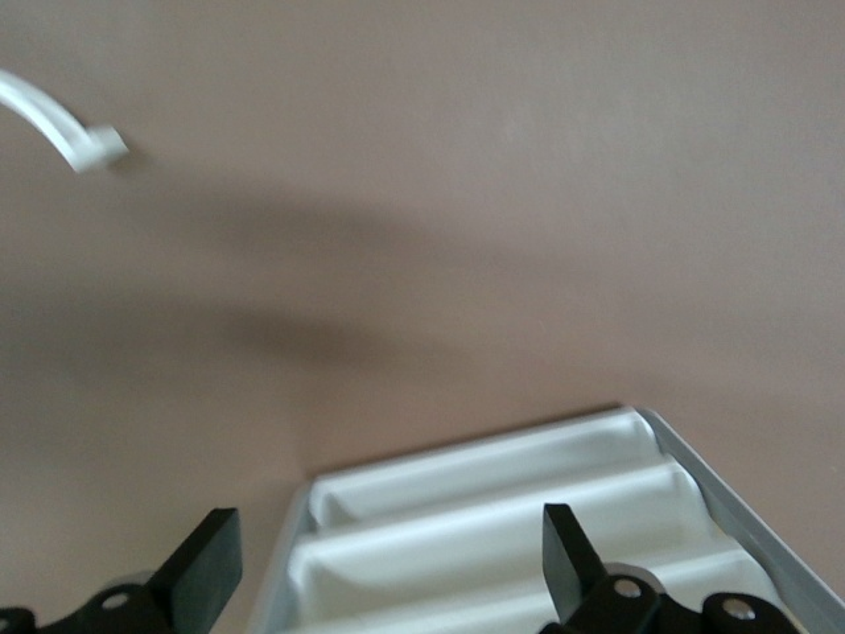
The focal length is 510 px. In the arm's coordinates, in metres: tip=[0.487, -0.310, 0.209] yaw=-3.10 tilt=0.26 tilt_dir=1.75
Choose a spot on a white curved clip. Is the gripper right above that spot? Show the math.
White curved clip: at (86, 148)
Spot straight below the gripper: (400, 309)
Error right in the image ~ -0.183 m
Error up in the image ~ 0.115 m
Image right, in the arm's axes = (cos(yaw), sin(yaw)) = (cos(-3.10), sin(-3.10)) = (-0.999, -0.042)
Image up, in the arm's axes = (-sin(yaw), cos(yaw)) = (0.042, -0.999)
Move = error right * image right + error up * image up = -0.183 * (-0.999, -0.042) + 0.115 * (0.042, -0.999) = (0.188, -0.107) m
Target = tip + move = (0.487, -0.310) + (0.188, -0.107) = (0.675, -0.417) m
Length of the move = sqrt(0.188**2 + (-0.107)**2) = 0.216 m
Lined up (within 0.02 m)? 0.216 >= 0.02, so no
